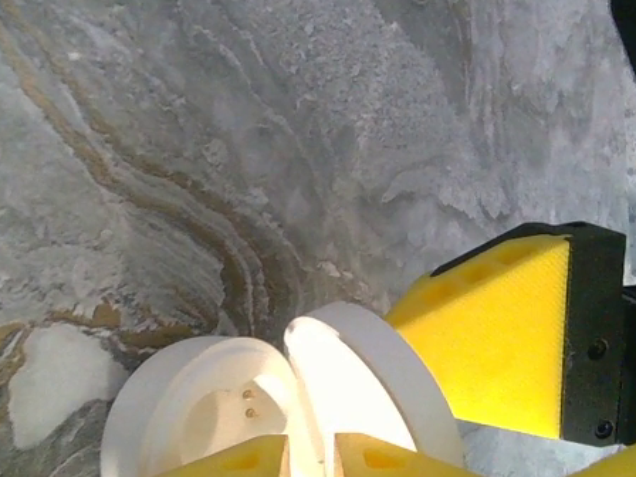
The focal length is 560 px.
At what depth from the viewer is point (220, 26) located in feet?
0.391

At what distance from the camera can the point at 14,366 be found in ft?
0.272

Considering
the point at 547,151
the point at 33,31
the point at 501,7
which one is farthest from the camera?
the point at 547,151

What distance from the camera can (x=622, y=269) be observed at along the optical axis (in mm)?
148

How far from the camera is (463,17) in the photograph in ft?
0.744

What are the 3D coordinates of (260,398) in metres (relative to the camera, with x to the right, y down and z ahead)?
(-0.012, 0.033, 0.114)

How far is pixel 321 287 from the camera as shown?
147mm

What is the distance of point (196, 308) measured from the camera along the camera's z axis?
0.369 ft

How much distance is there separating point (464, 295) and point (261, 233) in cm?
5.4

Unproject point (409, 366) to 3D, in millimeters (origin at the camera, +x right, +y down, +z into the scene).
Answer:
(16, 23, 100)

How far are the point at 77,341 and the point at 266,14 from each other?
3.34 inches

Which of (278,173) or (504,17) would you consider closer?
(278,173)

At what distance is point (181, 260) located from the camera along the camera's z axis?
11.0 cm

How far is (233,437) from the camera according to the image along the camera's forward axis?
0.363 feet

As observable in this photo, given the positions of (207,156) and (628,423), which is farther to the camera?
(628,423)

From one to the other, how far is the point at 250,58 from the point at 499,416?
0.113 meters

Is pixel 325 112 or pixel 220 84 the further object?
pixel 325 112

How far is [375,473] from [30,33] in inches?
3.29

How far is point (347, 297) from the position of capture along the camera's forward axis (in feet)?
0.514

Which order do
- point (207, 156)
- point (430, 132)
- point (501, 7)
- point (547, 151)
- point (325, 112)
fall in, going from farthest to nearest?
point (547, 151)
point (501, 7)
point (430, 132)
point (325, 112)
point (207, 156)

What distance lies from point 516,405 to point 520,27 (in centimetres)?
20.8

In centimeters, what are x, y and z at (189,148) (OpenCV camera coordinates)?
(-2.6, -1.8, 11.2)

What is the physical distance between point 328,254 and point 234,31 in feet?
0.198
